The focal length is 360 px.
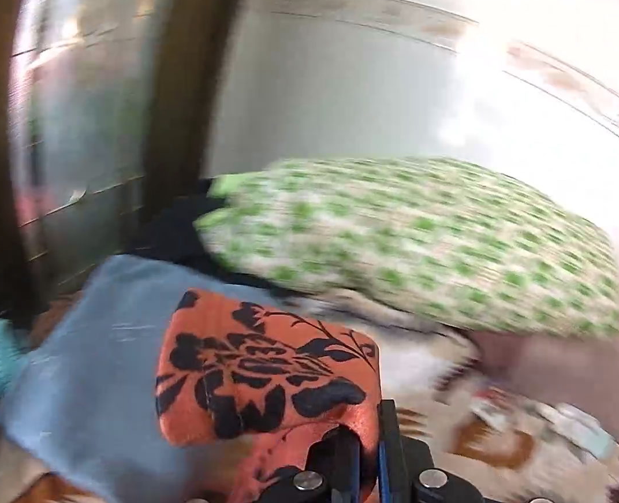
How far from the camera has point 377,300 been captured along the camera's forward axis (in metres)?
0.52

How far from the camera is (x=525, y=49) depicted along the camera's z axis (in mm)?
597

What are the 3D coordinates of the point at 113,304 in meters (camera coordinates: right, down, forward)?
(-0.241, 0.052, 0.383)

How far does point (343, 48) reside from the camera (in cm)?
82.2

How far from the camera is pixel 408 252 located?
48.0 cm

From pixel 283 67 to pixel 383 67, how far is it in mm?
297

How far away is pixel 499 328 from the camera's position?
0.47 m

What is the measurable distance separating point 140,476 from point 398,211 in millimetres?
460

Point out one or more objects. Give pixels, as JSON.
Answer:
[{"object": "orange floral garment", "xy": [271, 379]}]

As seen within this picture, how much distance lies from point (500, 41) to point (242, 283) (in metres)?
0.75

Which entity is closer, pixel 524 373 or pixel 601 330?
pixel 601 330

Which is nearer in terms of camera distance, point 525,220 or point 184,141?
point 525,220

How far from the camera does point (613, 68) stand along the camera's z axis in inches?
19.30

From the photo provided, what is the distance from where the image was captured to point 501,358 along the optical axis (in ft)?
1.74

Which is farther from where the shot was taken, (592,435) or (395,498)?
(592,435)

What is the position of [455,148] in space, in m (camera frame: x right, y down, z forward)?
(0.335, -0.259, 0.772)

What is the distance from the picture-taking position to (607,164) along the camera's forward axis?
1.880ft

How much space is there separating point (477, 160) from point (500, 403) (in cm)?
55.3
